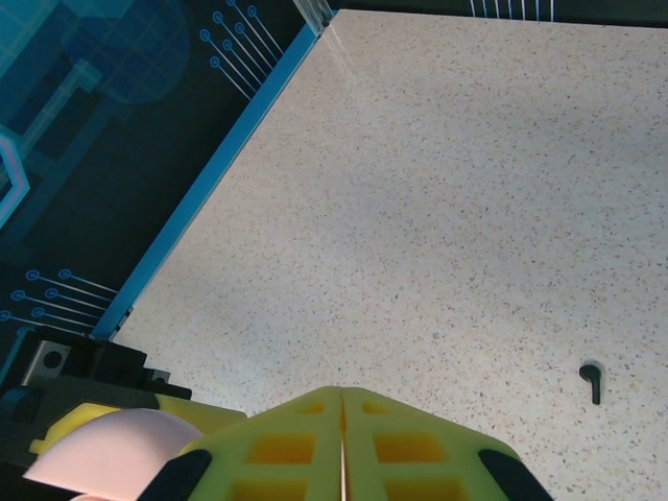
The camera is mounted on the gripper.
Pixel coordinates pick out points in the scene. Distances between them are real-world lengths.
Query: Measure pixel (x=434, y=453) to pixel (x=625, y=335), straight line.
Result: 37.5 centimetres
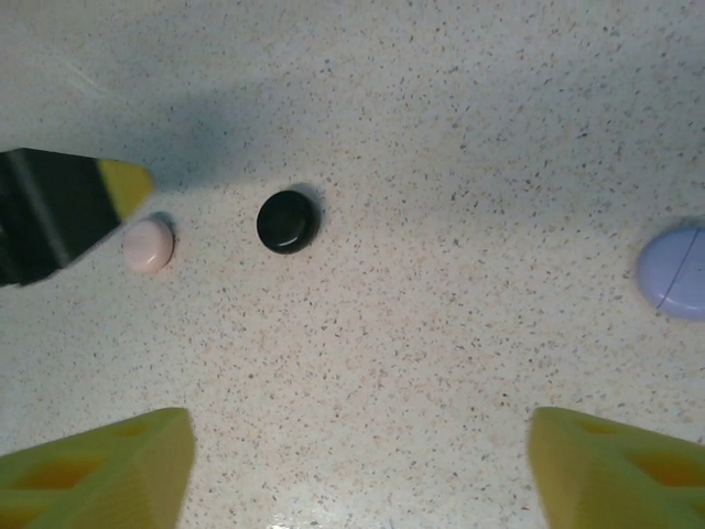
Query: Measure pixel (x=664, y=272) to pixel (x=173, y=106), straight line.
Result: 42.5 centimetres
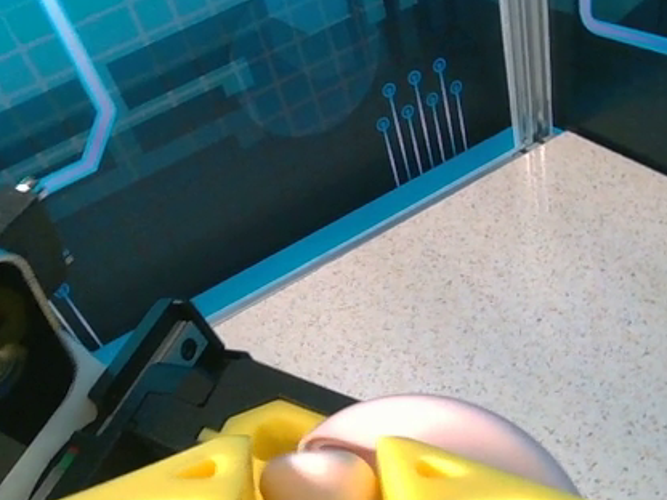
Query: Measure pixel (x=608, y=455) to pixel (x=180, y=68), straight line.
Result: 52.4 centimetres
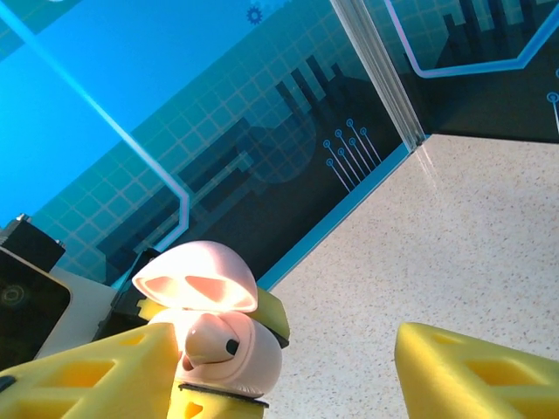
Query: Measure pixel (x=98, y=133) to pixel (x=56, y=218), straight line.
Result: 17.0 centimetres
